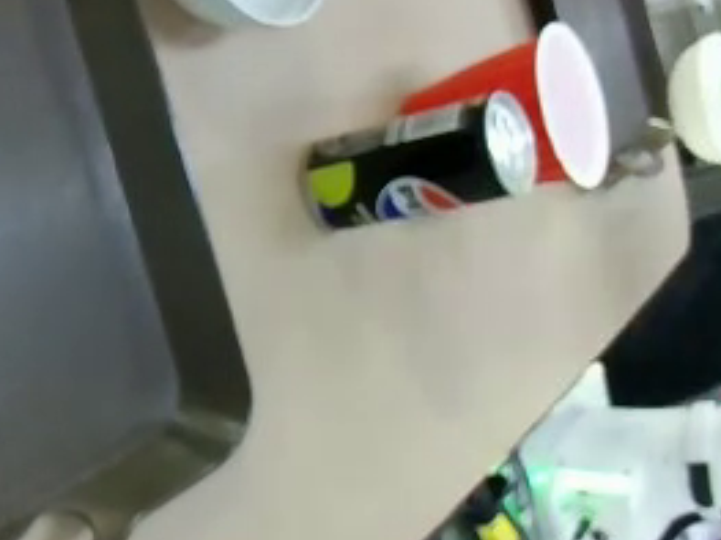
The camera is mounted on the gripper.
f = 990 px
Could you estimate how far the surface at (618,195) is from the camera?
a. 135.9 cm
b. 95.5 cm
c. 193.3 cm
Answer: b.
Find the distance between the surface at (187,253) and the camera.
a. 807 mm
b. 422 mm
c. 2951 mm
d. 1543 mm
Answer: b.
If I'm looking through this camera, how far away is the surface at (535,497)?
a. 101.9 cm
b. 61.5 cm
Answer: a.
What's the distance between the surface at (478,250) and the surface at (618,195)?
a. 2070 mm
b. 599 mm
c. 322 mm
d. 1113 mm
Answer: c.
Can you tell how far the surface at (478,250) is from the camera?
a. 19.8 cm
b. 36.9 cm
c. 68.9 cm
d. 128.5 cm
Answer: c.
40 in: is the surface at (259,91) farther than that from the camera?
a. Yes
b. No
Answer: b.
